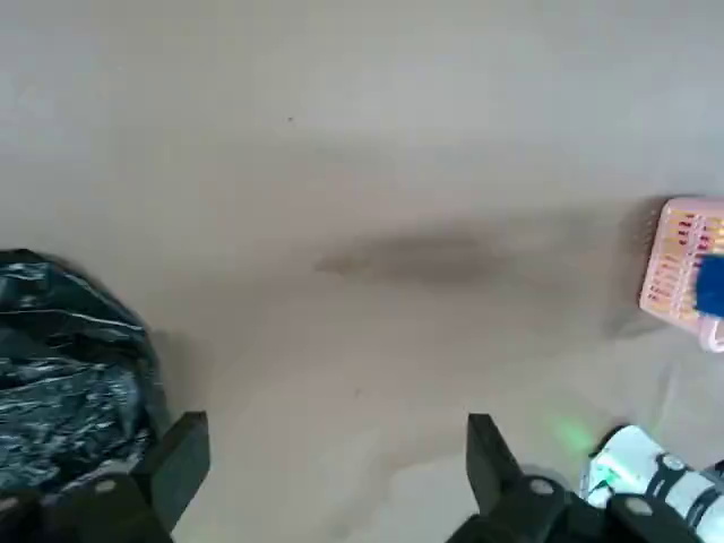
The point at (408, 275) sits 0.635 m from the camera.
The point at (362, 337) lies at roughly 0.636 m from the camera.
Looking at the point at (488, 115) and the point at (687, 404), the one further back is the point at (687, 404).
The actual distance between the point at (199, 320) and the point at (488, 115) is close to 0.469 m.
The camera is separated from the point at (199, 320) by 0.535 m.
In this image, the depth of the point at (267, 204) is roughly 0.524 m.
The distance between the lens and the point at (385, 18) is 0.510 m.
